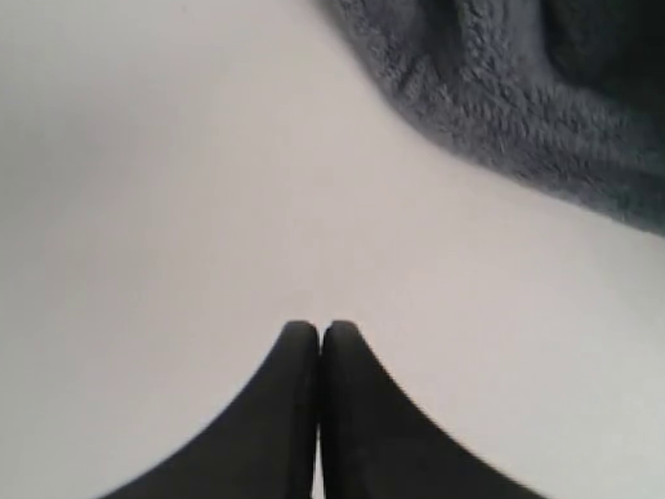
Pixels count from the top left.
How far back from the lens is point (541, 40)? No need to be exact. approx. 182 millimetres
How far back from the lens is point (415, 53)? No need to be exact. approx. 192 millimetres
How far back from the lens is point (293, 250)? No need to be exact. approx. 201 millimetres
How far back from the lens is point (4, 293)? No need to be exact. approx. 209 millimetres
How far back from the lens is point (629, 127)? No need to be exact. approx. 179 millimetres
